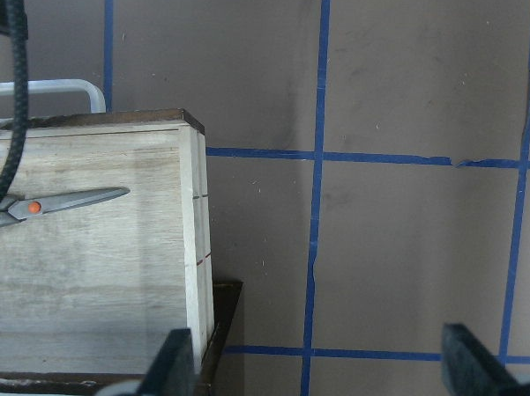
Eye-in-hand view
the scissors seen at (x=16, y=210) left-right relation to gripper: left
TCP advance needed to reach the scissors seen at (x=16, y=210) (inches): 7.8
